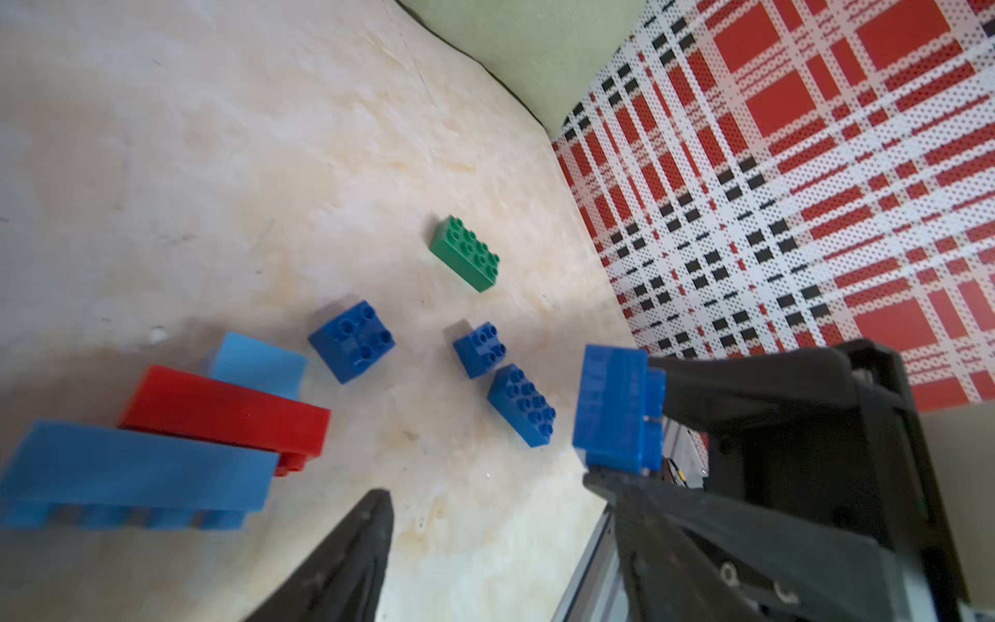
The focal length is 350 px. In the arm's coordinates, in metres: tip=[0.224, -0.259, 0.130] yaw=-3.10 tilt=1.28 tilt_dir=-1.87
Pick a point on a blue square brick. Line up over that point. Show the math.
Blue square brick: pixel (615, 409)
Where the gripper would land: (305, 543)
Gap right in the picture ≈ 0.018 m
Gap up in the picture ≈ 0.022 m
Picture right, in the arm's axes = (cos(yaw), sin(yaw)) = (cos(-3.10), sin(-3.10)) = (-0.999, -0.042)
Picture up, in the arm's axes = (-sin(yaw), cos(yaw)) = (0.042, -0.999)
Move = gap right * picture right + gap up * picture up = 0.018 * (-0.999, -0.042) + 0.022 * (0.042, -0.999) = (-0.017, -0.023) m
New position = tip + move = (0.224, -0.259) + (-0.017, -0.023) = (0.207, -0.282) m
Distance to move = sqrt((-0.017)^2 + (-0.023)^2) = 0.029 m
Lined up before moving (within 0.02 m)? 0.029 >= 0.02, so no
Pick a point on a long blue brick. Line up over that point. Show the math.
Long blue brick: pixel (522, 407)
Where the gripper would land: (305, 543)
Gap right in the picture ≈ 0.131 m
Gap up in the picture ≈ 0.095 m
Picture right, in the arm's axes = (cos(yaw), sin(yaw)) = (cos(-3.10), sin(-3.10)) = (-0.999, -0.042)
Picture up, in the arm's axes = (-sin(yaw), cos(yaw)) = (0.042, -0.999)
Move = gap right * picture right + gap up * picture up = 0.131 * (-0.999, -0.042) + 0.095 * (0.042, -0.999) = (-0.127, -0.100) m
New position = tip + move = (0.224, -0.259) + (-0.127, -0.100) = (0.097, -0.359) m
Distance to move = sqrt((-0.127)^2 + (-0.100)^2) = 0.162 m
Lined up before moving (within 0.02 m)? 0.162 >= 0.02, so no
